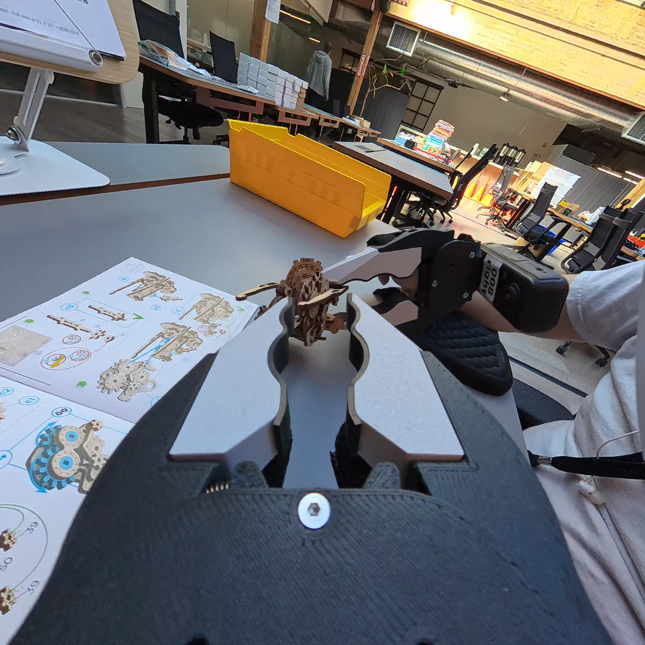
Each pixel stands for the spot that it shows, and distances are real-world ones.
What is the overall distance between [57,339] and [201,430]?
0.654 feet

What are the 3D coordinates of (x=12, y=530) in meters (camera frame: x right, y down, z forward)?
(-0.136, 0.091, 0.119)

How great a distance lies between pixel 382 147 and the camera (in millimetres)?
2396

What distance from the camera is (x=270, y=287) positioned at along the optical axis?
0.224 m

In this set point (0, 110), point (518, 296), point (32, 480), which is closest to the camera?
point (32, 480)

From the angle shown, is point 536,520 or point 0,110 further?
point 0,110

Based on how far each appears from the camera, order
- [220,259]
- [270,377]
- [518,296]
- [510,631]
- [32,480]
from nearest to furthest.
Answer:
[510,631]
[270,377]
[32,480]
[518,296]
[220,259]

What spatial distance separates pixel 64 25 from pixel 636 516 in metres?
0.707

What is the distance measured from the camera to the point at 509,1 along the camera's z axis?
14.930ft

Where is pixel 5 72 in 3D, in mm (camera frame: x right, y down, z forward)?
(-3361, -2649, 2869)

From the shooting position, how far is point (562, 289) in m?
0.180

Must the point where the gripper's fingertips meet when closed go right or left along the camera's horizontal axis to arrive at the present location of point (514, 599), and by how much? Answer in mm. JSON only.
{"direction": "right", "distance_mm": 29}

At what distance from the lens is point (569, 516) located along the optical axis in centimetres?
26.2

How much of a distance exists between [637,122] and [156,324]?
8338 millimetres

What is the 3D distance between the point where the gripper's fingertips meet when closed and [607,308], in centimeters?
39.8

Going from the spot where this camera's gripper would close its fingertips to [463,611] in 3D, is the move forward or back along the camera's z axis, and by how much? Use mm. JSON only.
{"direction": "back", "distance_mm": 113}

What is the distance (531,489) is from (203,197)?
524mm

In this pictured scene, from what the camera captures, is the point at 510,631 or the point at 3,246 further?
the point at 3,246

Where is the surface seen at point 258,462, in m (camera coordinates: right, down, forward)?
(-0.017, 0.037, 0.071)

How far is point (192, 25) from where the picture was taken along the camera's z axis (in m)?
4.134

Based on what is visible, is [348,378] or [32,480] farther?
[348,378]

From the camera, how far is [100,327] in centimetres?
21.1

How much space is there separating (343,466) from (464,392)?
142 millimetres

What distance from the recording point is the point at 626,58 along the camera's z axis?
4.448 m

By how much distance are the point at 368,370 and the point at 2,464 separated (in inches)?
7.28

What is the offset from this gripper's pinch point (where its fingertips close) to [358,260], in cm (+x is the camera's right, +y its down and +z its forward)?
(3.1, -3.8, 7.4)

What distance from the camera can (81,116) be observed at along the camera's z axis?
9.343 feet
